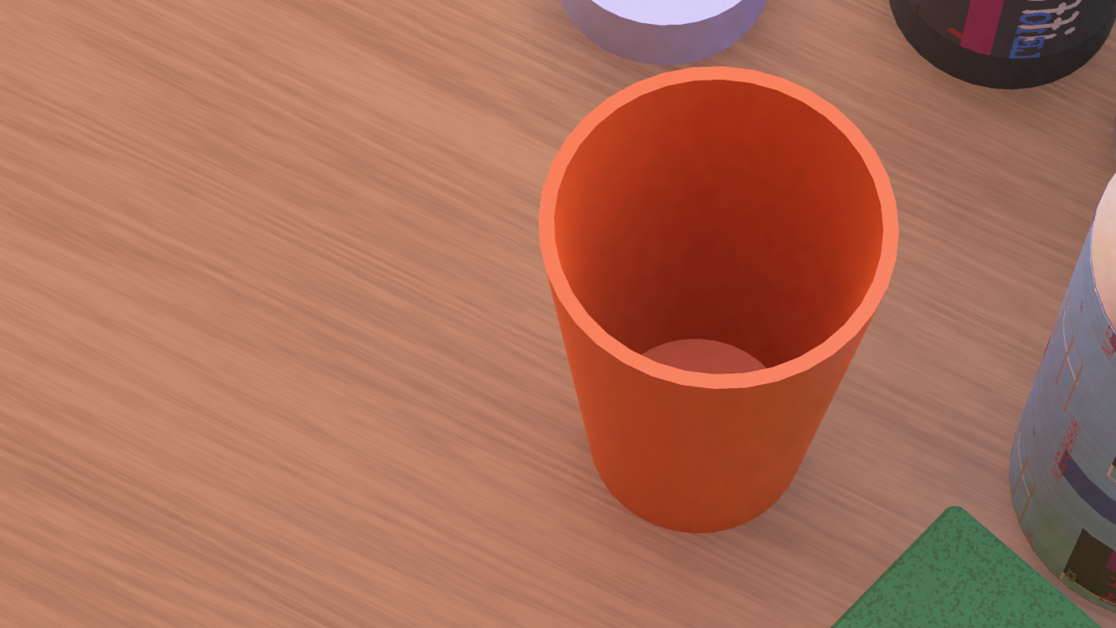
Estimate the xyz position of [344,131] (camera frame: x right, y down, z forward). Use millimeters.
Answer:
(-51, -44, 701)

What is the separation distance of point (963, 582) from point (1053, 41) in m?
0.14

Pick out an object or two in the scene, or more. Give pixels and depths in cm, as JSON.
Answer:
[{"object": "cup", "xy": [714, 281], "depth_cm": 65.2}]

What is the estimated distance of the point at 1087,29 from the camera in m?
0.69

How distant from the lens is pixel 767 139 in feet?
1.97

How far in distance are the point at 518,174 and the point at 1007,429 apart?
0.13 m

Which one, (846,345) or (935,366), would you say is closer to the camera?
(846,345)

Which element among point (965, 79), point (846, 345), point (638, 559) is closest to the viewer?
point (846, 345)

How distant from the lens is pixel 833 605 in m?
0.65

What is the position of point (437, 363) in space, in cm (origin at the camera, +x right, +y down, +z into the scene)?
(-2.8, 1.1, 67.6)

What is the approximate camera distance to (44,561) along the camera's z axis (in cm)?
65.6

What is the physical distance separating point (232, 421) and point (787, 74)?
15.8cm

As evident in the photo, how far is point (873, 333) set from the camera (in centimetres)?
67.9

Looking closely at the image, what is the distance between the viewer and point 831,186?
0.60 metres

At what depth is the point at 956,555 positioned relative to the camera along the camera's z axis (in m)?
0.62

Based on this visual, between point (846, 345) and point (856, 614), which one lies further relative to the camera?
point (856, 614)

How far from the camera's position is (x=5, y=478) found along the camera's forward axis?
66.4 centimetres

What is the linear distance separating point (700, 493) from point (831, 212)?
2.72 inches
